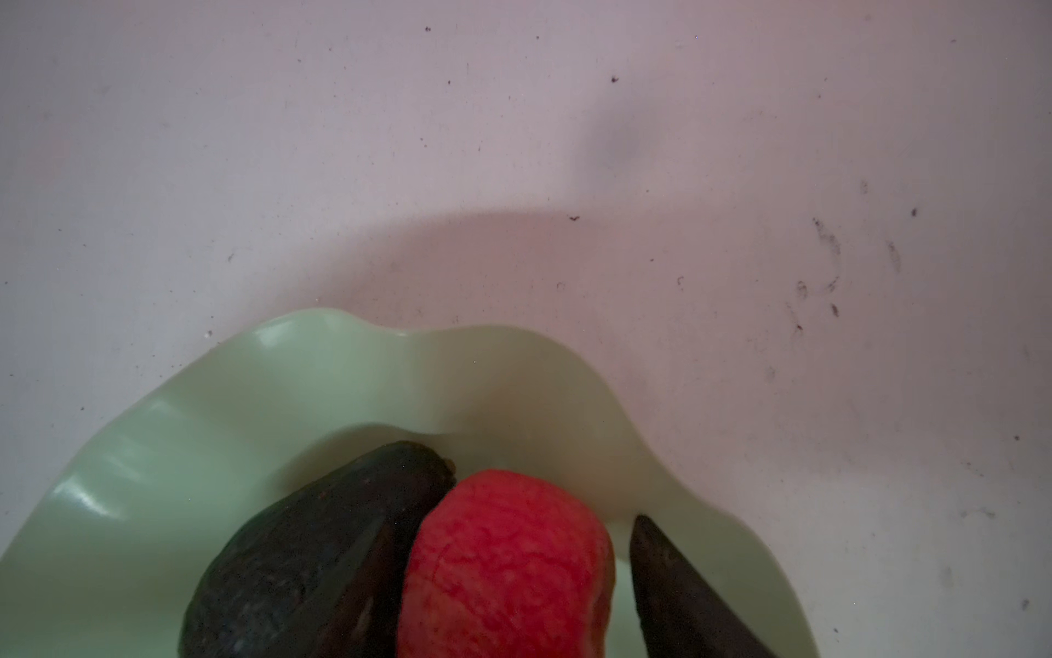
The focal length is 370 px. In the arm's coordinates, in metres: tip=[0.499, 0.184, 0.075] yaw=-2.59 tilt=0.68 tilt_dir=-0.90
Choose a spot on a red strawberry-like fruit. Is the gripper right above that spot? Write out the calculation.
Red strawberry-like fruit: at (509, 574)
Where the gripper would land: (503, 536)
Error right in the image ≈ 0.003 m
Error up in the image ≈ -0.002 m
Image right, in the arm's axes = (cos(yaw), sin(yaw)) = (cos(-2.59), sin(-2.59)) = (-0.852, -0.524)
Image up, in the arm's axes = (-sin(yaw), cos(yaw)) = (0.524, -0.852)
Move = error right × image right + error up × image up = 0.003 × (-0.852, -0.524) + (-0.002) × (0.524, -0.852) = (-0.004, 0.000) m
Target = tip + move = (0.499, 0.184) + (-0.004, 0.000) = (0.495, 0.184) m
Distance to move = √((-0.004)² + 0.000²) = 0.004 m
Lined up (within 0.02 m)? 0.004 < 0.02, so yes
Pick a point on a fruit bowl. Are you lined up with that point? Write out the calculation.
Fruit bowl: at (319, 387)
Where the gripper would land: (503, 536)
Error right in the image ≈ -0.059 m
Error up in the image ≈ 0.036 m
Image right, in the arm's axes = (cos(yaw), sin(yaw)) = (cos(-2.59), sin(-2.59)) = (-0.852, -0.524)
Image up, in the arm's axes = (-sin(yaw), cos(yaw)) = (0.524, -0.852)
Move = error right × image right + error up × image up = -0.059 × (-0.852, -0.524) + 0.036 × (0.524, -0.852) = (0.069, 0.000) m
Target = tip + move = (0.499, 0.184) + (0.069, 0.000) = (0.568, 0.184) m
Distance to move = √(0.069² + 0.000²) = 0.069 m
Lined up (within 0.02 m)? 0.069 ≥ 0.02, so no
